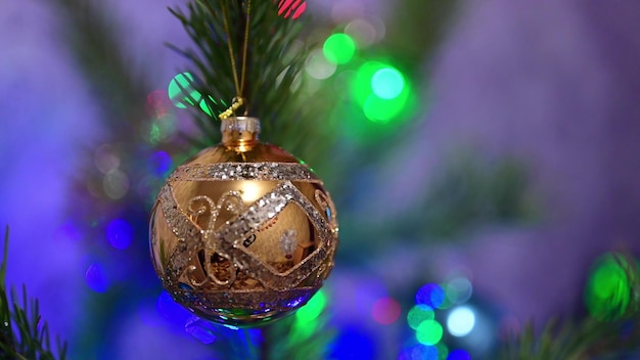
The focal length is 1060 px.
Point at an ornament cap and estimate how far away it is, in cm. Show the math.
Pixel: (240, 133)
Endpoints: (222, 134), (259, 131)
Span in the image = sqrt((259 - 222)^2 + (134 - 131)^2) = 37 px
Actual span: about 1.5 cm
Distance from the camera = focal length * actual span / span in the image = 1060 * 1.5 / 37 = 43.0 cm
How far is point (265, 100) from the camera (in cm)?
46.4
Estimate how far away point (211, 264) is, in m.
0.406
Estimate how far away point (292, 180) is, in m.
0.420
